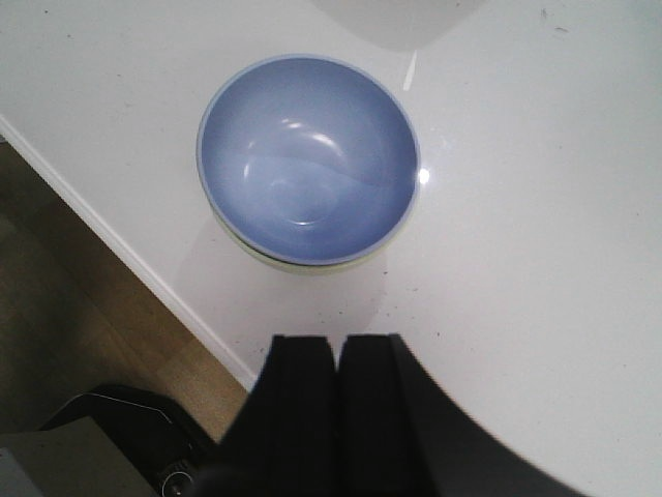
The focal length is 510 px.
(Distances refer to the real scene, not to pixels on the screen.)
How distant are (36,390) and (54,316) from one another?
0.152m

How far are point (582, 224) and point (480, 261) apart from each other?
0.278 feet

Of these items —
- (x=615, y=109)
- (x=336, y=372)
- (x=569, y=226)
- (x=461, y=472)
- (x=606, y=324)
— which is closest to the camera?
(x=461, y=472)

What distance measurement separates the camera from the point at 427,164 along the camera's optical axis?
392 millimetres

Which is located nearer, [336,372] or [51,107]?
[336,372]

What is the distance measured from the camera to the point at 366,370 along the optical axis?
102mm

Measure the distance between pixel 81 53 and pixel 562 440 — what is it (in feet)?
1.486

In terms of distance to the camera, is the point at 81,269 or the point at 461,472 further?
the point at 81,269

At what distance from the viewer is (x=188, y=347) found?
41.94 inches

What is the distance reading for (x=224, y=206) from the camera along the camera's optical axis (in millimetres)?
305

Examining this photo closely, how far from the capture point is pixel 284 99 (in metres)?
0.339

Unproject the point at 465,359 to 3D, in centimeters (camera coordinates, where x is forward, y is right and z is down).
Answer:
(33.2, 9.0, 8.0)

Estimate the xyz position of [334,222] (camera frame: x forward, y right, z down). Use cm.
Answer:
(34.8, 0.5, -1.0)

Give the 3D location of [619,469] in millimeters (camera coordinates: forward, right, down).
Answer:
(308, 175, 140)

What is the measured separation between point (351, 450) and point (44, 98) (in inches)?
16.36

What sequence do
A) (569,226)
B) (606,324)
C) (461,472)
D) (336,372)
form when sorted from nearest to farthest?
(461,472) → (336,372) → (606,324) → (569,226)

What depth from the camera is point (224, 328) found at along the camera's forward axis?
33.4cm

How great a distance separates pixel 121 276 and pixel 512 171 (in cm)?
95.2

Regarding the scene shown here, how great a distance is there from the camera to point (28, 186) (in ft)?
3.961

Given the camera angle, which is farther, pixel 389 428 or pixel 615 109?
pixel 615 109

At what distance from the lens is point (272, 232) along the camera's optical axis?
333 millimetres

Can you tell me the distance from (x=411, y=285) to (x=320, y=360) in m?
0.256

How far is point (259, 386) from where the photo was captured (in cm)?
9.3
